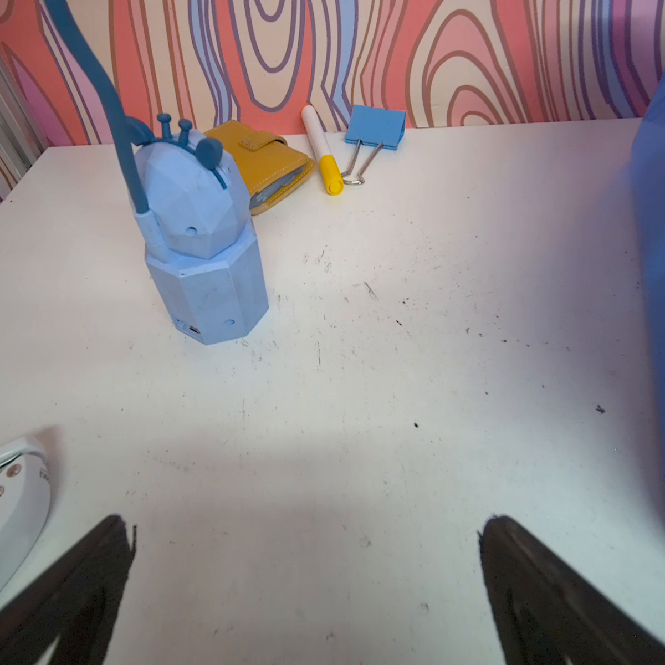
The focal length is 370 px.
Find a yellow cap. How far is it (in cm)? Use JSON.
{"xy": [329, 169], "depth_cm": 30.4}
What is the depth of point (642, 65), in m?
0.366
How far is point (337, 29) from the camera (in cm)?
34.5
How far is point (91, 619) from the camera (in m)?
0.082
